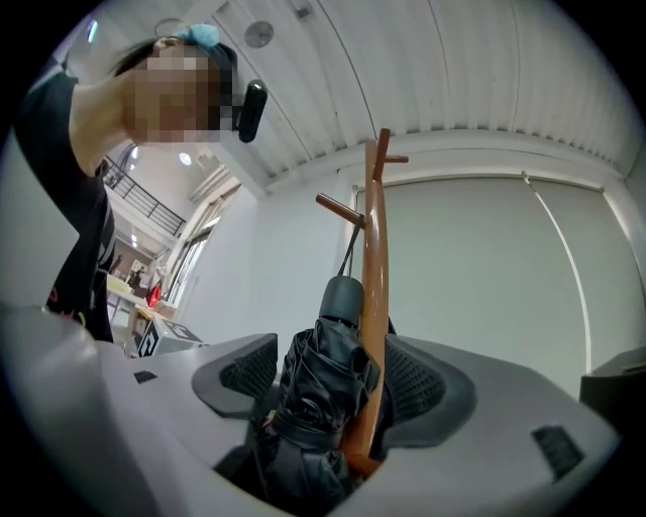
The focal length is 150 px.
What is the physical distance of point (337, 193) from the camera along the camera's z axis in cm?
127.9

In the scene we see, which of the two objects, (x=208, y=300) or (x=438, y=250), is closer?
(x=438, y=250)

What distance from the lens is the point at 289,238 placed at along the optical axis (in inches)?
50.12

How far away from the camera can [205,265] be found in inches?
74.47

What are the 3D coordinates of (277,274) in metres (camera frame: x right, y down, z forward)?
(-0.370, 0.116, 1.140)

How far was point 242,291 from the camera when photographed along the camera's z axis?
4.022ft

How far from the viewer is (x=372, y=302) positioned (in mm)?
156

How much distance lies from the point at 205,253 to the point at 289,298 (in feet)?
6.70

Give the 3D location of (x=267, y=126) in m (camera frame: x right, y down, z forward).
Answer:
(-0.604, -1.398, 1.260)

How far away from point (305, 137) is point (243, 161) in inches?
30.15

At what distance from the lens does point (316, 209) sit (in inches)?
51.47

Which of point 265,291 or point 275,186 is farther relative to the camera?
point 275,186

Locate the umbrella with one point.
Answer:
[317, 395]

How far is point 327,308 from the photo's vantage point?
13.6 centimetres

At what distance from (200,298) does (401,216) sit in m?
2.32

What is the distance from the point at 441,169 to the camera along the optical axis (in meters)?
1.03

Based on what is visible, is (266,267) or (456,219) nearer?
(456,219)

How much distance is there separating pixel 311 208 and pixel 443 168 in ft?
4.12
